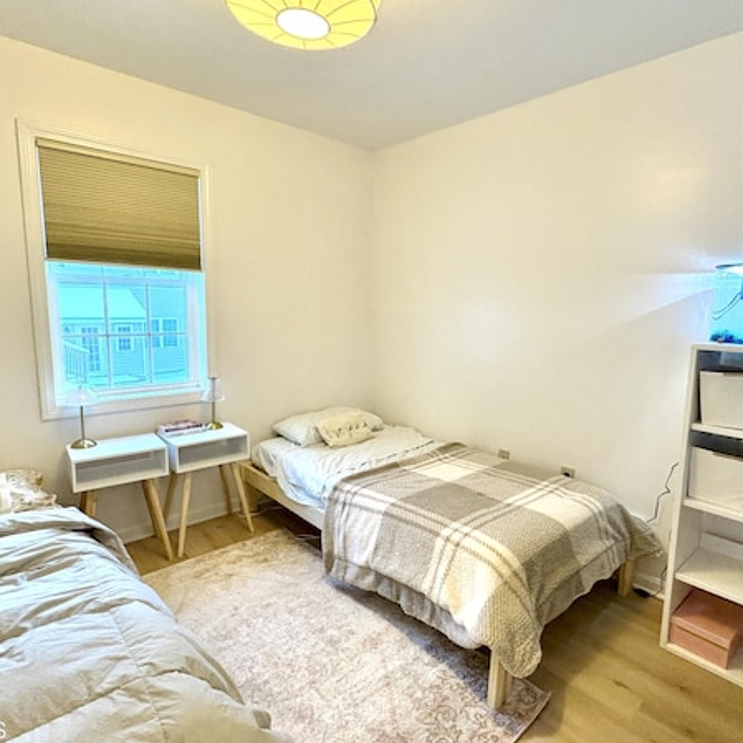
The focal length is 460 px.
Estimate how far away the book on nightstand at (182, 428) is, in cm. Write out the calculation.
Endpoints: (156, 433), (207, 424)
Physical size: about 30.9 cm
Apparent size = sqrt((207 - 156)^2 + (433 - 424)^2) = 52 px
Distance from the camera = focal length * physical size / apparent size = 460 * 30.9 / 52 = 273.3 cm
